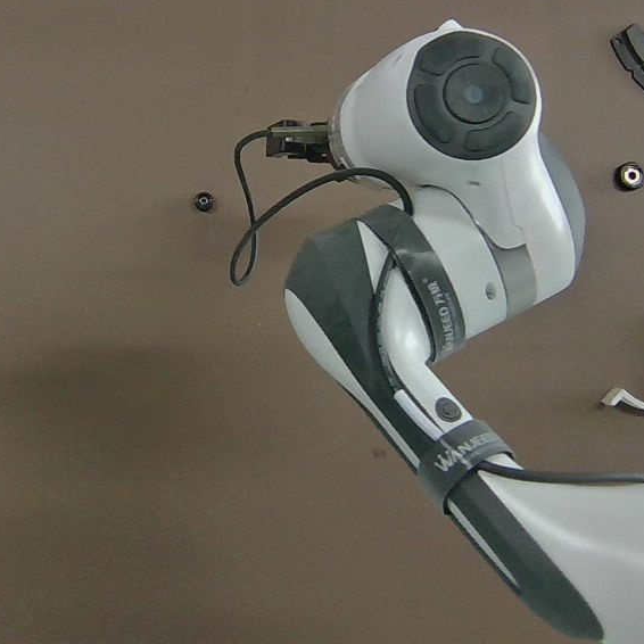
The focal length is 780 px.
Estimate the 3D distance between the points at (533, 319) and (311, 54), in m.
0.393
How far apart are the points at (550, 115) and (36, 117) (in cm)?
59.0
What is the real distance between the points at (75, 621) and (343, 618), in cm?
28.2
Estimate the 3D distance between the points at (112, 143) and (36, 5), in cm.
19.0
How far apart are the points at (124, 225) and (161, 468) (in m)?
0.270
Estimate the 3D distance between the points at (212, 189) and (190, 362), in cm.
19.6
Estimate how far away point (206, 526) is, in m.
0.838
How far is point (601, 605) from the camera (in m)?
0.356
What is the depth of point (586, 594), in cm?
35.8
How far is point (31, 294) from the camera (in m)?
0.867
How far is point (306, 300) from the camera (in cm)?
45.2
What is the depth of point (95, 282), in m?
0.870
